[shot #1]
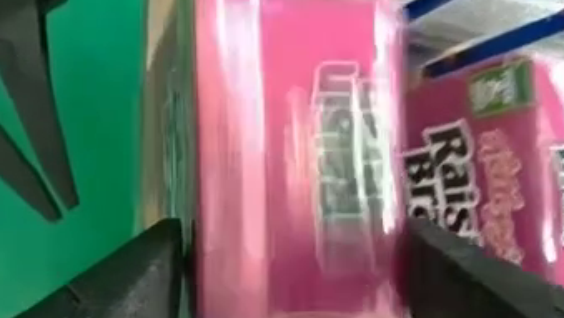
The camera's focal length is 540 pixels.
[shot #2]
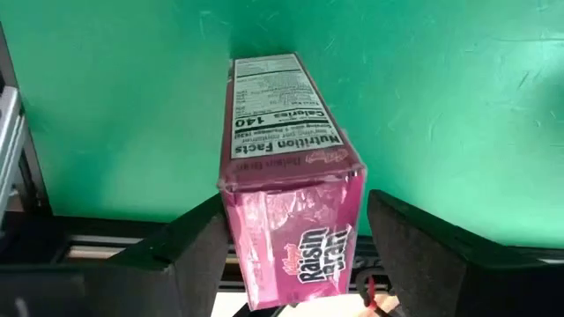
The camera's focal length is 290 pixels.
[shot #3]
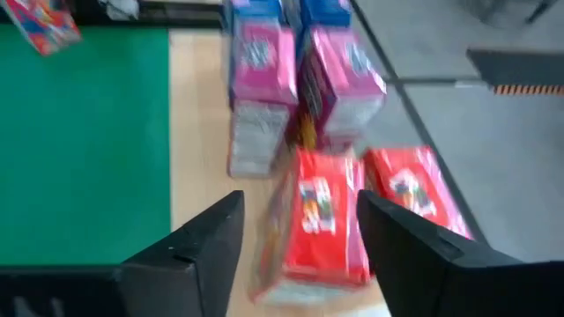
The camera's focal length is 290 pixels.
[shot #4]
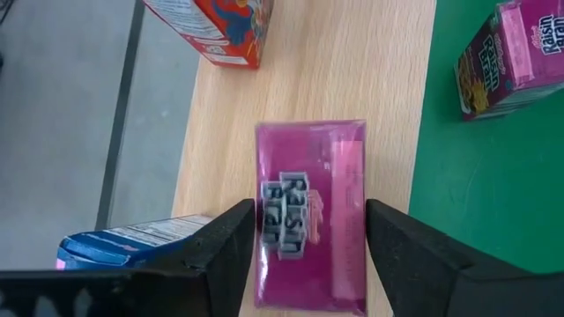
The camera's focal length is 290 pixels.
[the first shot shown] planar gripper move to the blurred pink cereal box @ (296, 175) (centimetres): 0.2 to the left; 1.7 up
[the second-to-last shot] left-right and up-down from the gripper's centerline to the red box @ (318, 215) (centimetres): 0.9 to the right; 2.5 down
